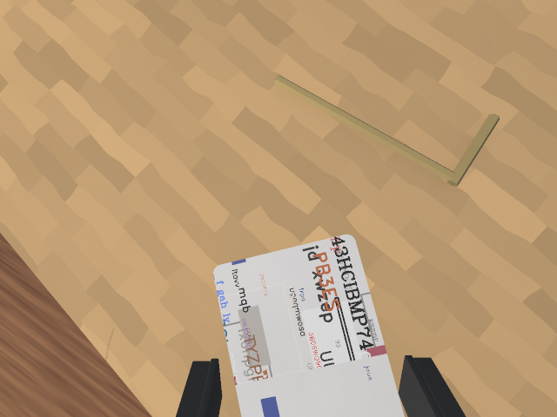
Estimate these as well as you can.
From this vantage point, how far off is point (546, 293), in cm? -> Approximately 10.2 centimeters.
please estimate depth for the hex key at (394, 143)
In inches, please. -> Approximately 4.4 inches.
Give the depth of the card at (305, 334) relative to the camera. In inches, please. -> Approximately 4.3 inches.
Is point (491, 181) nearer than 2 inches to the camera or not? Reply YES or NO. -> NO.
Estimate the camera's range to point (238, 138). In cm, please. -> Approximately 12.2 centimeters.
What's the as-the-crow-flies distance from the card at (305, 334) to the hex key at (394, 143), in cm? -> Approximately 7.5 centimeters.
